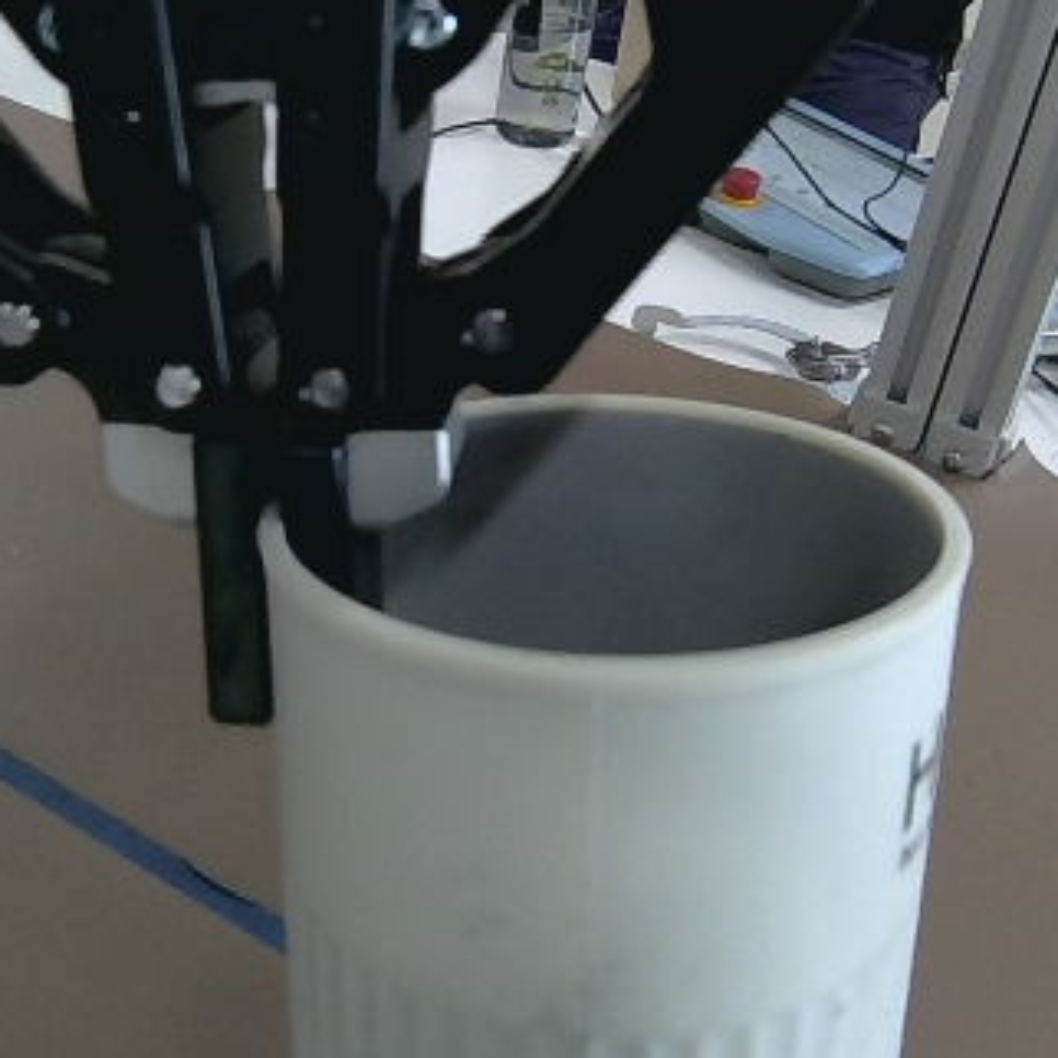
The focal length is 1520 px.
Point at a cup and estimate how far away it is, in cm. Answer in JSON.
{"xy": [609, 770], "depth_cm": 13.2}
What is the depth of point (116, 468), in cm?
18.1
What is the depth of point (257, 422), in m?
0.17
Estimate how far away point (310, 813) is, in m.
0.15
